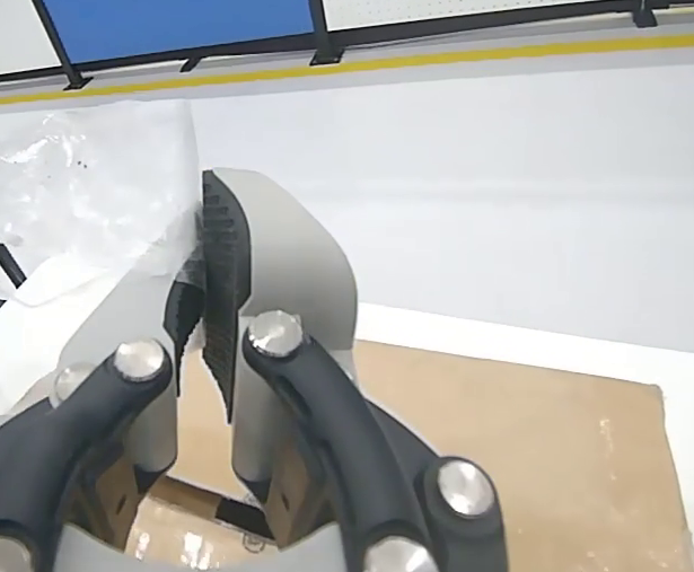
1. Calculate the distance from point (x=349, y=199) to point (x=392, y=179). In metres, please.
Somewhere around 0.142 m.
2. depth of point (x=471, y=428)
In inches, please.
Approximately 11.4 in.
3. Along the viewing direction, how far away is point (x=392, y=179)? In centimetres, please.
Close to 163.6 cm.
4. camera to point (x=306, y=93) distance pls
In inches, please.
It's about 81.7 in away.
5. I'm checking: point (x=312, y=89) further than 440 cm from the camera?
No.
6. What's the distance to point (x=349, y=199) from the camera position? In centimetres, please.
The depth is 160.4 cm.
